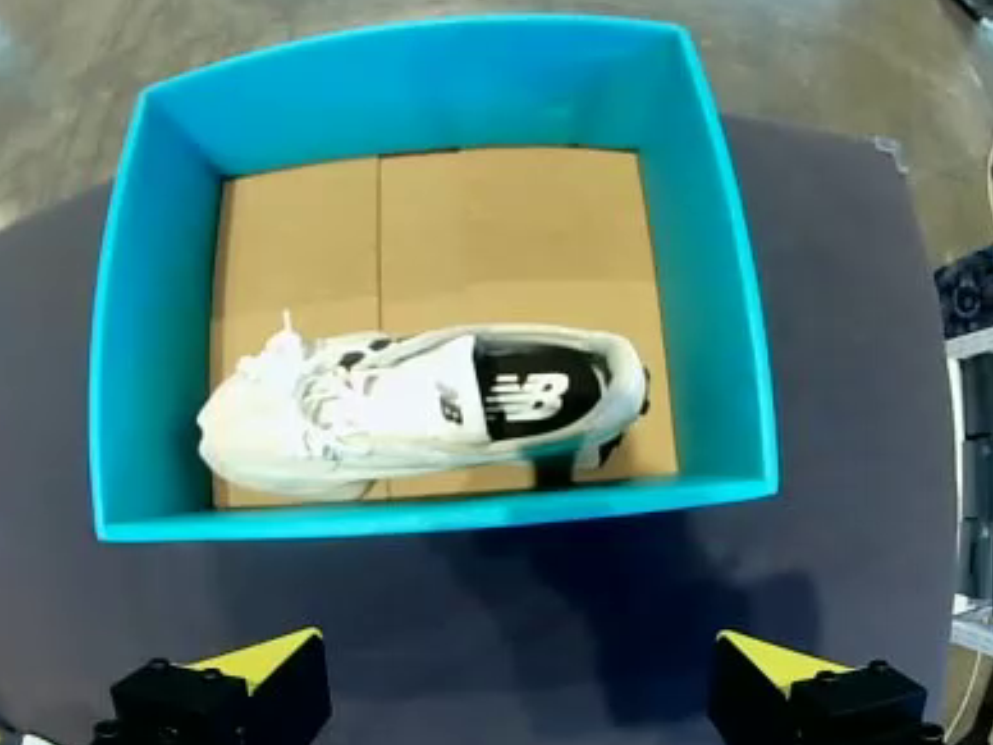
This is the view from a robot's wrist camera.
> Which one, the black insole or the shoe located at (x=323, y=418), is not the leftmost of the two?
the black insole
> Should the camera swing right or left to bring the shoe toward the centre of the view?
left
